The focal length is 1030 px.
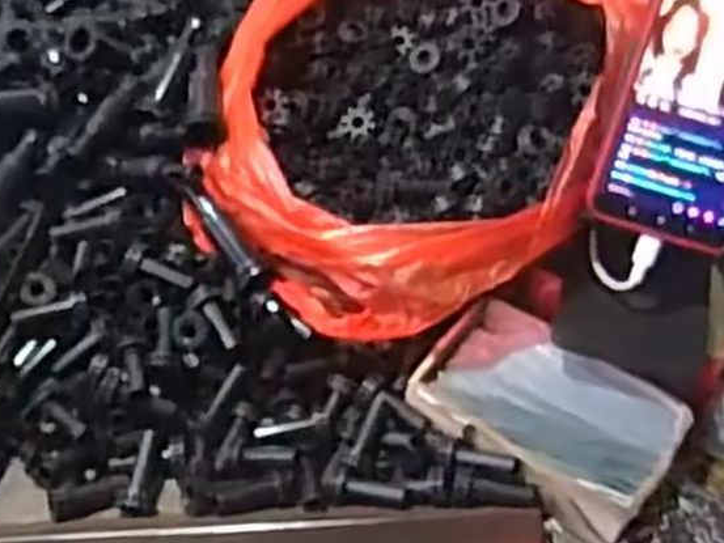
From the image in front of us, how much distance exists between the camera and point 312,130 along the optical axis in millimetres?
590

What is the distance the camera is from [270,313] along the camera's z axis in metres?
0.548

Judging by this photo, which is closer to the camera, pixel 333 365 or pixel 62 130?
pixel 333 365

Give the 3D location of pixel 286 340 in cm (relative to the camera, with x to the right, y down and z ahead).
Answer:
(-4.0, 3.7, 54.8)

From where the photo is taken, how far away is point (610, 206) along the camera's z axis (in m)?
0.521

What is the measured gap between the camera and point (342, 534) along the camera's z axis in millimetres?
496

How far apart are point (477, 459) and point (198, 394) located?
148 mm

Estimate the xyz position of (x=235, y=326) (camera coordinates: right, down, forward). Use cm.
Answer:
(-6.7, 2.9, 54.3)

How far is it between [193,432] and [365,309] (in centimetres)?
10.9

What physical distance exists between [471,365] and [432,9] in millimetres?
216

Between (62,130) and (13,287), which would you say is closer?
(13,287)

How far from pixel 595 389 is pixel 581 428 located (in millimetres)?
24

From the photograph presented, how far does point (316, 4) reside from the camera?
606mm

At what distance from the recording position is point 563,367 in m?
0.553

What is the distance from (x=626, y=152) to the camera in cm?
51.5

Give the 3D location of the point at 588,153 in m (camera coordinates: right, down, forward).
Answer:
(0.116, -0.061, 0.525)

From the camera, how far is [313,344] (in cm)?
55.3

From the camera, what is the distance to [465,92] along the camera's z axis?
1.906 feet

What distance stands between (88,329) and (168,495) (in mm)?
95

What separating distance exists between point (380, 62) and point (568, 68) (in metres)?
0.109

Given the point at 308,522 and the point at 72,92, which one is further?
the point at 72,92
